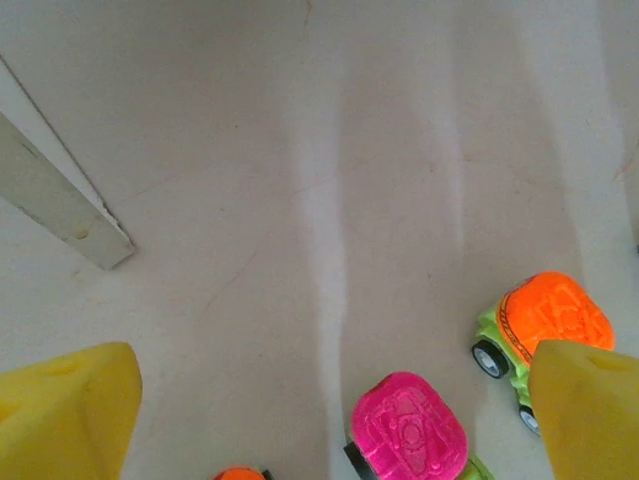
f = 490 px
**If this camera image were flipped horizontally twice, which side of the orange-topped car at (548,307) would the pink-topped car at (412,440) be on: right or left?**
Left

**Rotate this image 180 degrees: would the pink-topped car at (412,440) then appear lower than the orange-topped car at (548,307)?**
No

**To keep a tool well away from the pink-topped car at (412,440), on which side of the orange-topped car at (548,307) should it wait, right or left in the image?**
Right

